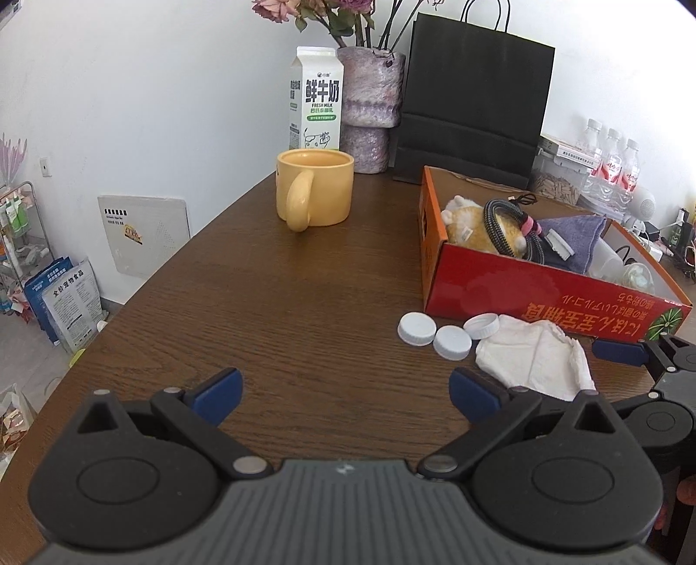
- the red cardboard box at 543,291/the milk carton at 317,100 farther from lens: The milk carton.
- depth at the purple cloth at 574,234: 31.9 centimetres.
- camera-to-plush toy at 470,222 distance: 27.8 centimetres.
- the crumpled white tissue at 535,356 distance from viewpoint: 21.3 centimetres.
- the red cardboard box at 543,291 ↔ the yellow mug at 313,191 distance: 25.7 centimetres.
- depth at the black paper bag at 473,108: 46.7 centimetres.
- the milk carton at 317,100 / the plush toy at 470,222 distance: 34.3 centimetres.
